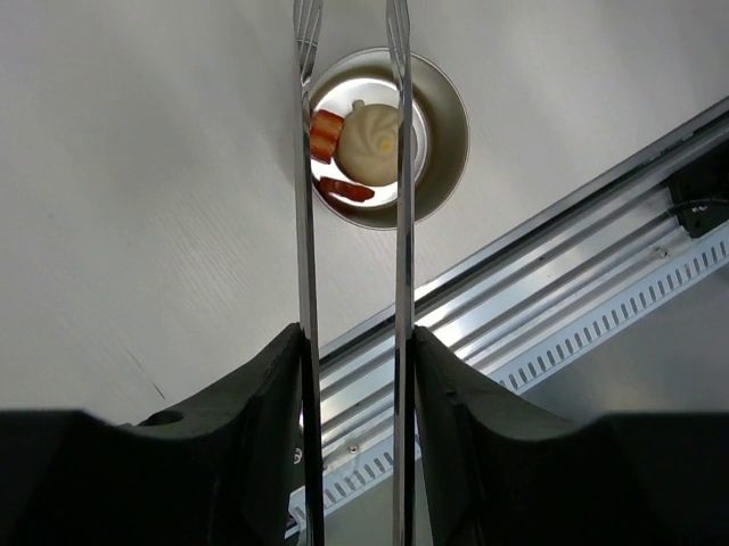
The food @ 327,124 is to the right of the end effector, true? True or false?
False.
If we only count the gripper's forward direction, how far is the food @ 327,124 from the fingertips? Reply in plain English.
Along the tool axis, the food @ 327,124 sits beyond the tool tip by 0.204m.
